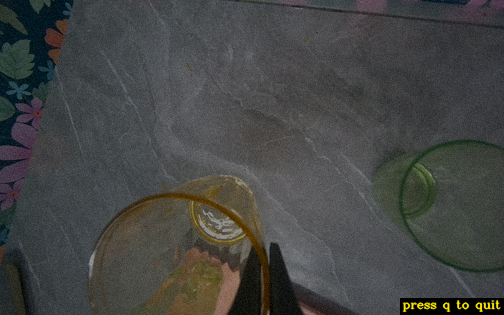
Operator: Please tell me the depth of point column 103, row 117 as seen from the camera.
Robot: 31.8 cm
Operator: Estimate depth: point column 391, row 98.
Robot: 21.8 cm
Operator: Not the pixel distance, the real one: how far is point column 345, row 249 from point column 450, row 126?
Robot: 18.2 cm
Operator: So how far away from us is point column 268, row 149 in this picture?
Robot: 24.7 cm
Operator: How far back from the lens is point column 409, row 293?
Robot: 20.0 cm
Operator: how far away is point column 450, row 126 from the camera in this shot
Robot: 20.3 cm
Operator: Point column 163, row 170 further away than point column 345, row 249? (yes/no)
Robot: yes
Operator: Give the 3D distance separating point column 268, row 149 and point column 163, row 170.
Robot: 17.7 cm
